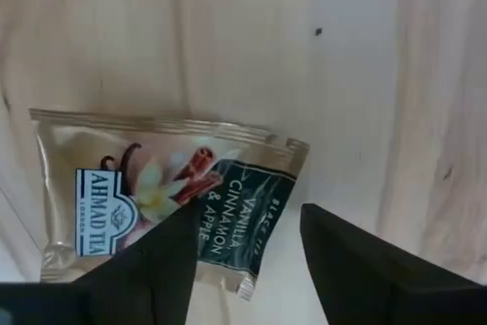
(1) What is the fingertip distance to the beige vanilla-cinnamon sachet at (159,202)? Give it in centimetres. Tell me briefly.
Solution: Around 3.2 centimetres, I'd say.
